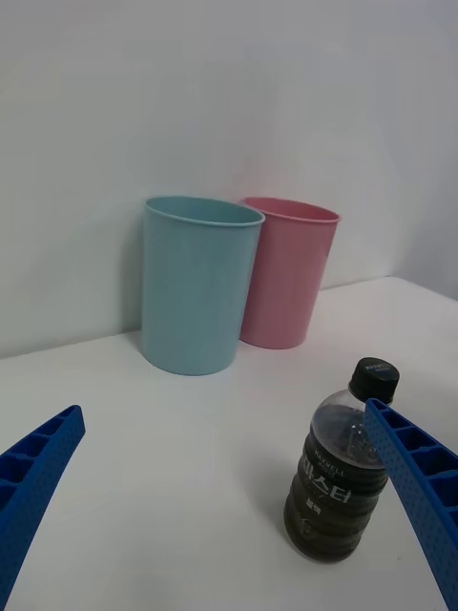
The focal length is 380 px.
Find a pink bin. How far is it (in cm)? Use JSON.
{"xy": [287, 272], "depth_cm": 56.9}
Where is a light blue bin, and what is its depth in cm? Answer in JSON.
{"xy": [197, 284], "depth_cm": 47.2}
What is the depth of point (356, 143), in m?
0.747
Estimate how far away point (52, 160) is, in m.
0.450
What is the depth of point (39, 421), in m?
0.423
